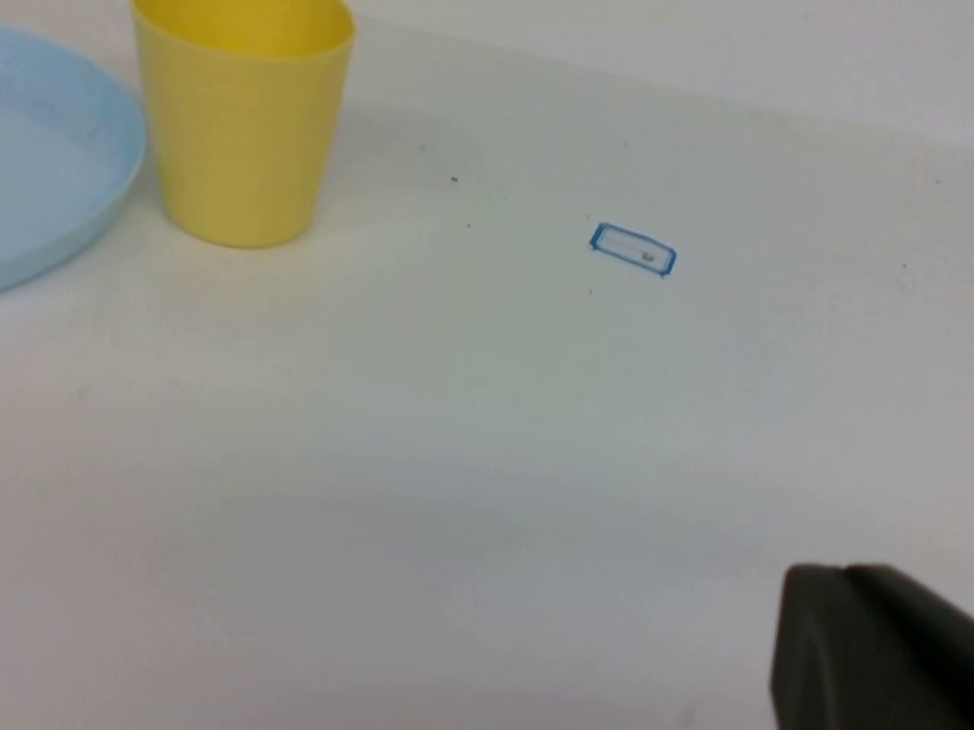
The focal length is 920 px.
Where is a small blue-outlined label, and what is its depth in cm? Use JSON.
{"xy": [632, 251], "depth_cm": 38.8}
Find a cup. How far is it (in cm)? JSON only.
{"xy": [245, 120], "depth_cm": 29.5}
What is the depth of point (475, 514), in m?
0.275
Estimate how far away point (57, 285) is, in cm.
30.1
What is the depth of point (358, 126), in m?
0.407
